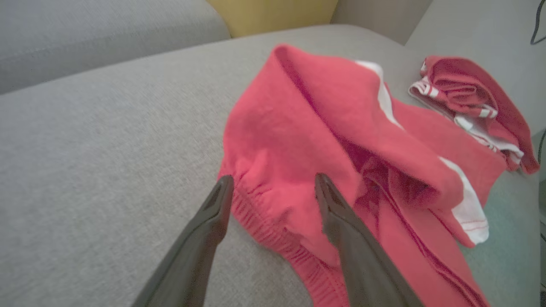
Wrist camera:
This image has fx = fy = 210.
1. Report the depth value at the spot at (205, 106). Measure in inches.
About 7.6 inches.
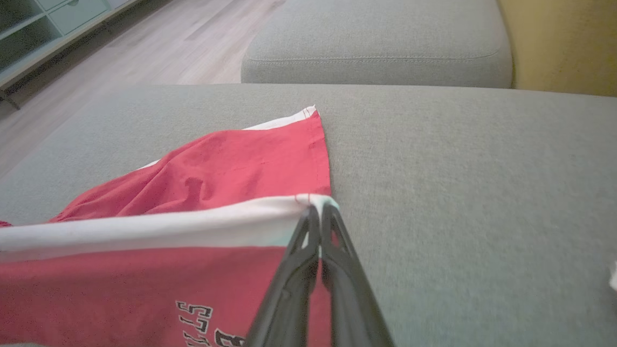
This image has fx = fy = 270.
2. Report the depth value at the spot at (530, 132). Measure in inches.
About 10.2 inches.
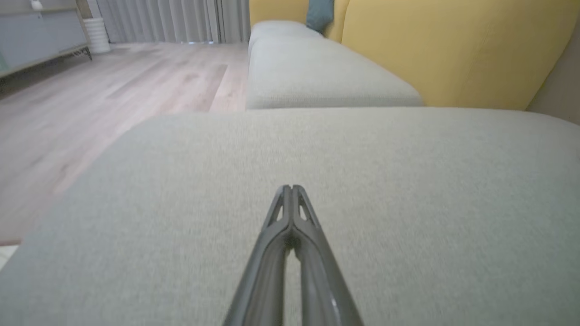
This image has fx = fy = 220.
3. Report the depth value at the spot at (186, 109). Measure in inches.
About 52.7 inches.
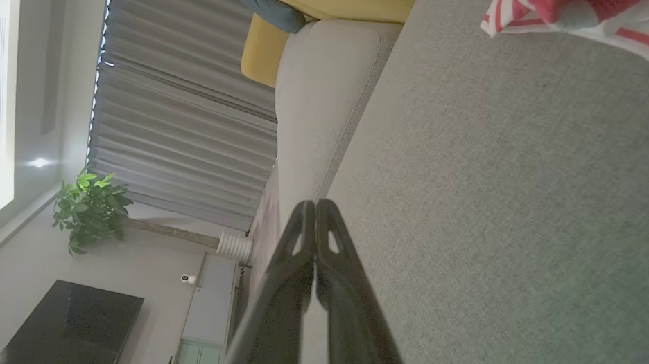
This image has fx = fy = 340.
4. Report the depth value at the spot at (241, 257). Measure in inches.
About 144.1 inches.
